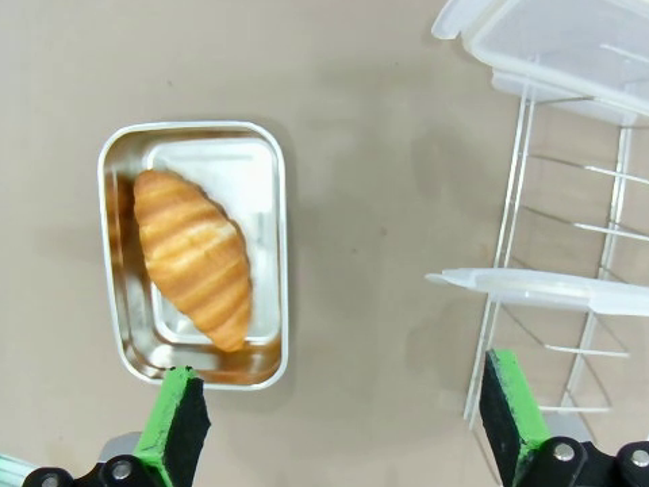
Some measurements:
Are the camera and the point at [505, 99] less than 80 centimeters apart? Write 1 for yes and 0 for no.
1

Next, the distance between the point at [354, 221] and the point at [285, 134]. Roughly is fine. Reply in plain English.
8 centimeters

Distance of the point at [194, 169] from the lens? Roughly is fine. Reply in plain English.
36 centimeters or so.

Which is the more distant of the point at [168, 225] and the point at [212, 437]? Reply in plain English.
The more distant is the point at [212, 437].

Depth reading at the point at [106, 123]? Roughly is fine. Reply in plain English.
The depth is 35 centimeters.

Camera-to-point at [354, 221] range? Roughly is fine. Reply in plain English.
I'd say 36 centimeters.

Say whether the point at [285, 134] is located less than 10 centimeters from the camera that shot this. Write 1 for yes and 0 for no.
0

